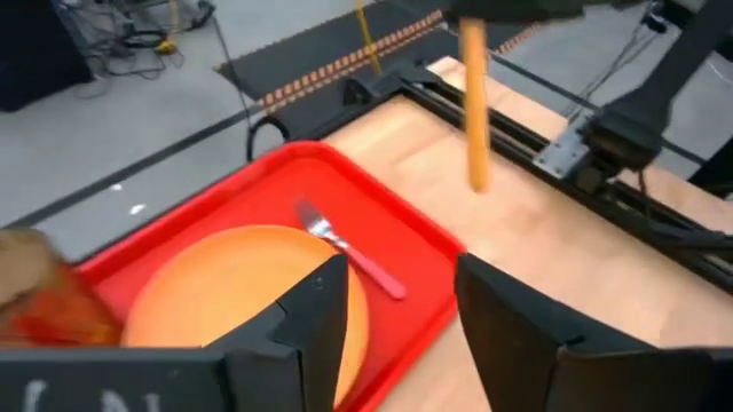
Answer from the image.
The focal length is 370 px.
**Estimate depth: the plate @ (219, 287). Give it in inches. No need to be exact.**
Depth: 17 inches.

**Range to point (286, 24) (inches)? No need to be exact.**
It's 97 inches away.

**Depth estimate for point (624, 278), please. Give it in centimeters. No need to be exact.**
The depth is 50 centimeters.

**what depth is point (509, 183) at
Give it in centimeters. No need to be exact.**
About 59 centimeters from the camera.

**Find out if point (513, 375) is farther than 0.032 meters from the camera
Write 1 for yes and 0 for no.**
1

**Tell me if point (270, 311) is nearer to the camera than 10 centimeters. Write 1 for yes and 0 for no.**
1

